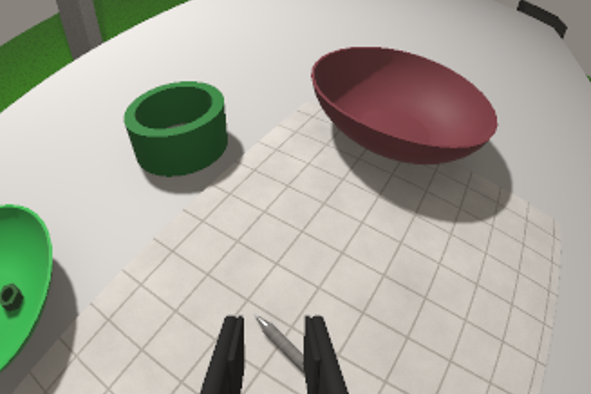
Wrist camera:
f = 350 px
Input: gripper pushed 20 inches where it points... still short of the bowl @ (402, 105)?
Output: no
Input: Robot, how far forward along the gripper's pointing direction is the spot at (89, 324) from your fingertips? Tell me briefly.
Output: Estimated 3.4 inches.
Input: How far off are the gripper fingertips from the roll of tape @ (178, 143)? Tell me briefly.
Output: About 8.4 inches from the roll of tape.
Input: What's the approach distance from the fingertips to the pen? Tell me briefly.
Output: Estimated 2.9 inches.
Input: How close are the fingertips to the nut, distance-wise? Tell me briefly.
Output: 9.3 inches from the fingertips.
